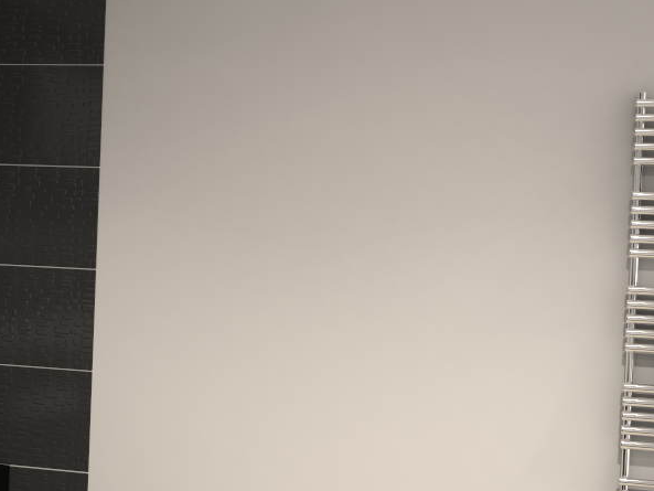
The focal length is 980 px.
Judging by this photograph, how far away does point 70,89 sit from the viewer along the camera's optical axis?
2.70m

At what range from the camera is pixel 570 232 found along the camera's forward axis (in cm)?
242

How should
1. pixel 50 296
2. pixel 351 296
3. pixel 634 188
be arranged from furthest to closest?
pixel 50 296
pixel 351 296
pixel 634 188

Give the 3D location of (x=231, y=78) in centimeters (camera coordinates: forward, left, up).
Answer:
(260, 26, 44)

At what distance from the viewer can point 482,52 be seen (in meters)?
2.46

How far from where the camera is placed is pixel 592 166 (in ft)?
7.91

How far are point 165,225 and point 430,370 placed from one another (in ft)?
2.64

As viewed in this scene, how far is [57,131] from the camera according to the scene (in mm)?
2702

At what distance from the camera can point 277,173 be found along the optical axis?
258 centimetres

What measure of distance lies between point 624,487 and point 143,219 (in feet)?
4.65

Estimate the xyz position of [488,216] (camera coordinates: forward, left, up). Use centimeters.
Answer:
(246, -41, 7)

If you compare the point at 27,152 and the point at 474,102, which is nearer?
the point at 474,102

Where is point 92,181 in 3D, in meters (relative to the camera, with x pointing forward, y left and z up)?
(2.68, 0.64, 0.18)

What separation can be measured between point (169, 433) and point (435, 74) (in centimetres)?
118

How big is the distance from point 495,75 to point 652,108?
388 millimetres

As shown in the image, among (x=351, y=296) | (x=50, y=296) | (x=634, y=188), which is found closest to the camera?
(x=634, y=188)

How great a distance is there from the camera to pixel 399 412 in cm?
251

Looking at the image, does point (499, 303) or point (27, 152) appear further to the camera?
point (27, 152)

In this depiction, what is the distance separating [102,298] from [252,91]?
2.30ft

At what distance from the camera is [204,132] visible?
8.59ft

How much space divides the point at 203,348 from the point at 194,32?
85 centimetres

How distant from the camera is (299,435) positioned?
257 cm

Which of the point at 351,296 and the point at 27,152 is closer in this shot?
the point at 351,296
